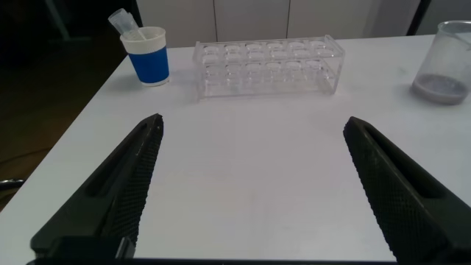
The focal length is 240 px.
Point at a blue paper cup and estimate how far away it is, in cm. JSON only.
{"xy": [146, 51], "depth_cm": 40.7}
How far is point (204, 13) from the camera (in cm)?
124.5
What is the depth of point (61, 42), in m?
2.880
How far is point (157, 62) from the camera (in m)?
0.430
